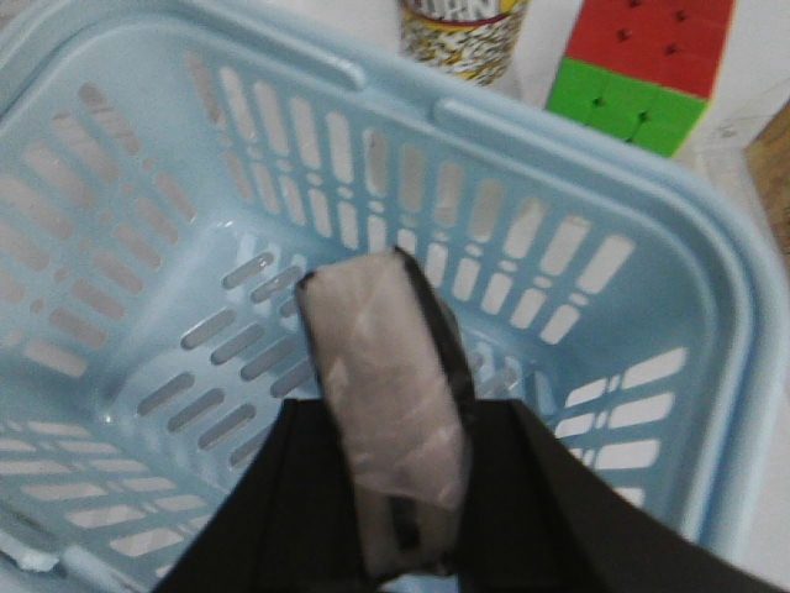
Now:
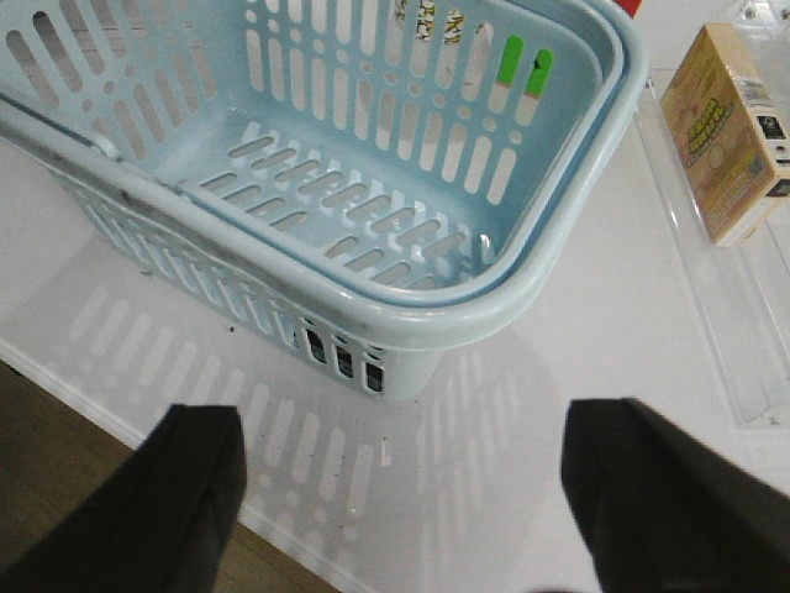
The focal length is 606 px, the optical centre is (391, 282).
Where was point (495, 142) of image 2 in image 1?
[551, 297]
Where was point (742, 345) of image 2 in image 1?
out of view
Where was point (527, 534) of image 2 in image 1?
out of view
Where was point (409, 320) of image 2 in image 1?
out of view
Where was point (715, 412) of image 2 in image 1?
out of view
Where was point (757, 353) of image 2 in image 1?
out of view
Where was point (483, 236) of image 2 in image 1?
[537, 373]
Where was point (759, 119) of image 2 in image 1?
out of view
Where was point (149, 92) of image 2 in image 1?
[113, 253]
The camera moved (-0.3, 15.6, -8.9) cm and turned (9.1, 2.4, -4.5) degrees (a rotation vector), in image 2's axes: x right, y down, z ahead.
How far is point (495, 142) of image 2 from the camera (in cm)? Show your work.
Same point in image 1: (551, 297)
Lens distortion: small
Corrected for the turn = (551, 297) rotated by (-9.1, -2.4, 4.5) degrees = (521, 406)
Parallax in y = 406 - 142 = 264 px
Pixels from centre = 406 - 282 = 124 px
Depth = (focal length * move down - pixels from centre * move ahead) / parallax = (606 * 15.6 - 124 * (-8.9)) / 264 = (9453.6 - (-1103.6)) / 264 = 10557.2 / 264 = 40.0 cm
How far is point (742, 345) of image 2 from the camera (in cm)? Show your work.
Same point in image 1: out of view, so can't triangulate
Estimated depth ~ 43.1 cm
